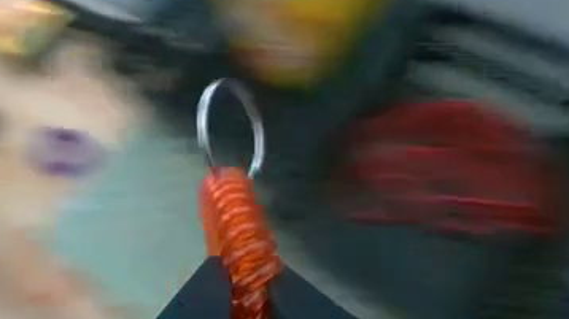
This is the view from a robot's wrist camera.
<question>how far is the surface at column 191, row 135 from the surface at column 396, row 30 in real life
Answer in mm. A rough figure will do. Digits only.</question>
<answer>119</answer>
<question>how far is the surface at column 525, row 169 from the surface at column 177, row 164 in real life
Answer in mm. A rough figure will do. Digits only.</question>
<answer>175</answer>
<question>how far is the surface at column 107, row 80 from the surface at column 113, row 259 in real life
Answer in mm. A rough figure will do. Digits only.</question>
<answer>308</answer>
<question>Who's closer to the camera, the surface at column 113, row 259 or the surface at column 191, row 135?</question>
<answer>surface at column 113, row 259</answer>
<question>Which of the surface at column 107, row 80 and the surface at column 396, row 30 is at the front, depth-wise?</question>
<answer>surface at column 396, row 30</answer>
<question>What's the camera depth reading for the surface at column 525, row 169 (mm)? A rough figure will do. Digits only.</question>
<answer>274</answer>
